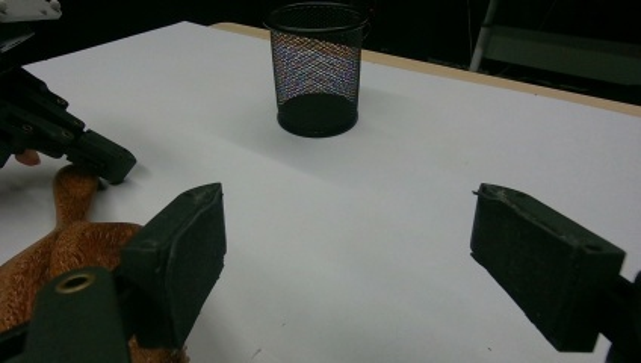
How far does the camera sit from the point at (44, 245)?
0.5ft.
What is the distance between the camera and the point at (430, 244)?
0.7ft.
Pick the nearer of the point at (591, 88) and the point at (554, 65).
The point at (554, 65).
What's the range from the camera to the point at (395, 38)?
6.5ft.
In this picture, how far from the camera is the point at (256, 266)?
0.7ft.
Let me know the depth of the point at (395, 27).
6.4ft.
